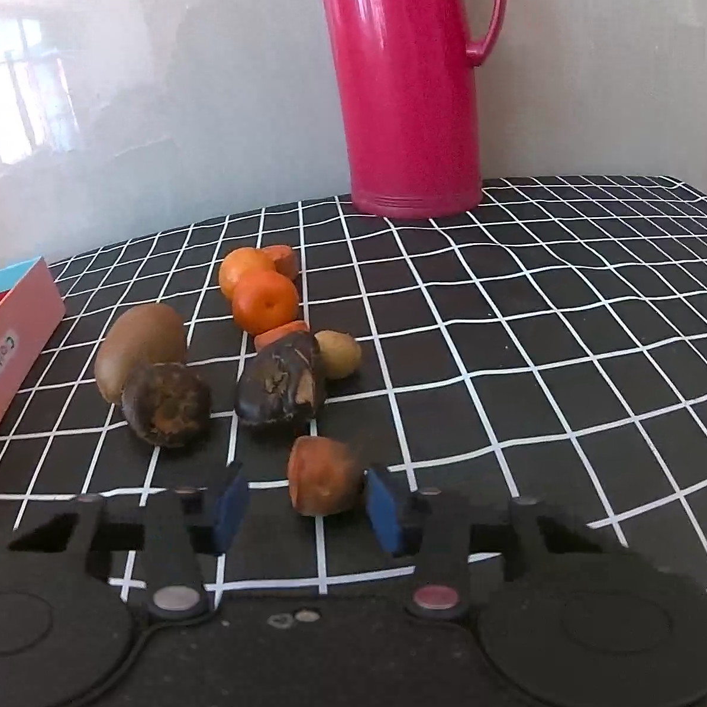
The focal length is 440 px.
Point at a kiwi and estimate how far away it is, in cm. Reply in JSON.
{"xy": [145, 332], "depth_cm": 21.5}
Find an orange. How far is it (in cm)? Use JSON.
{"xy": [264, 297], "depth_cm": 24.8}
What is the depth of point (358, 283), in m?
0.299
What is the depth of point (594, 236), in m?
0.309
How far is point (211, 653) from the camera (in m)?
0.046
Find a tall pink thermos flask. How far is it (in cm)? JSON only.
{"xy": [405, 55], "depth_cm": 28.8}
